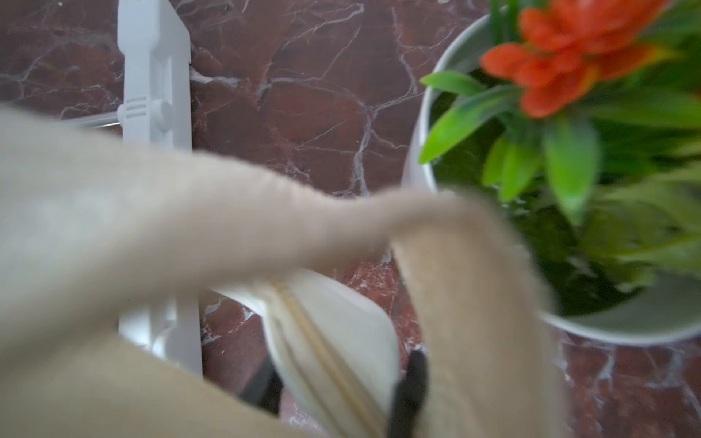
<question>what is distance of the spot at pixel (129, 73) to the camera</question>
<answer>~193 mm</answer>
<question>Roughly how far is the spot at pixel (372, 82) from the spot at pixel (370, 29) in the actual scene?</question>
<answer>~57 mm</answer>
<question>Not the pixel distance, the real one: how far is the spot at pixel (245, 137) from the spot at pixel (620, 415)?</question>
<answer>~354 mm</answer>
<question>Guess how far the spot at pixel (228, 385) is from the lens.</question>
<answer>~182 mm</answer>
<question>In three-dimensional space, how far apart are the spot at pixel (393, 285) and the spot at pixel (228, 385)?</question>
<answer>~141 mm</answer>
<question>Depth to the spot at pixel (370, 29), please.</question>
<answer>~245 mm</answer>
